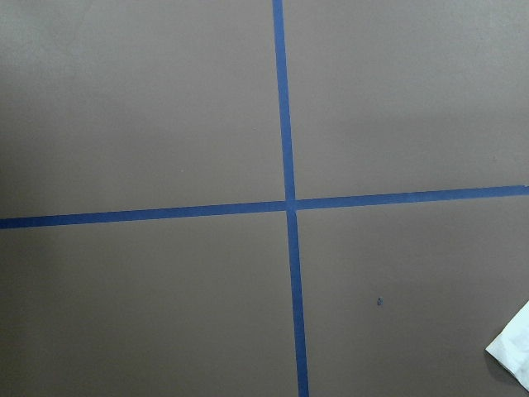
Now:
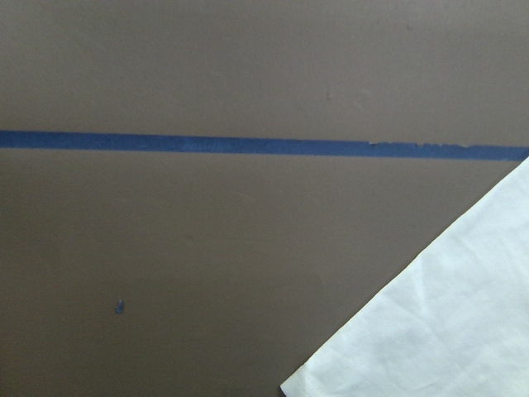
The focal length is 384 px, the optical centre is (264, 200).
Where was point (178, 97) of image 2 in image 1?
[402, 169]
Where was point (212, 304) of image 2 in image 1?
[436, 296]
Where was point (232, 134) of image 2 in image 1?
[437, 188]
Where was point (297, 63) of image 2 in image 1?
[472, 141]
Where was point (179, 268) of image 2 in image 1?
[414, 274]
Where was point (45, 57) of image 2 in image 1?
[325, 155]
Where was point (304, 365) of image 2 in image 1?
[501, 334]
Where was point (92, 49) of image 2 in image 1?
[350, 147]
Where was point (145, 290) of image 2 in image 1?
[394, 289]
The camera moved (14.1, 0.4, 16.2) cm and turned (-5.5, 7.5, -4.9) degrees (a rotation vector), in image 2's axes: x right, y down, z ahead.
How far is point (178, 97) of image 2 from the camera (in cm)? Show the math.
Match in image 1: (402, 169)
Lens distortion: small
Without the rotation = (402, 169) rotated by (5.5, -7.5, 4.9) degrees = (352, 143)
Parallax in x = 352 - 178 = 174 px
Pixels from centre = 352 - 264 = 88 px
Depth = (focal length · move right - pixels from centre · move ahead) / parallax = (384 · 14.1 - 88 · 16.2) / 174 = (5414.4 - 1425.6) / 174 = 3988.8 / 174 = 22.9 cm
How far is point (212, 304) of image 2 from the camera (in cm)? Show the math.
Match in image 1: (436, 296)
Lens distortion: small
Without the rotation = (436, 296) rotated by (5.5, -7.5, 4.9) degrees = (369, 265)
Parallax in x = 369 - 212 = 157 px
Pixels from centre = 369 - 264 = 105 px
Depth = (focal length · move right - pixels from centre · move ahead) / parallax = (384 · 14.1 - 105 · 16.2) / 157 = (5414.4 - 1701) / 157 = 3713.4 / 157 = 23.7 cm
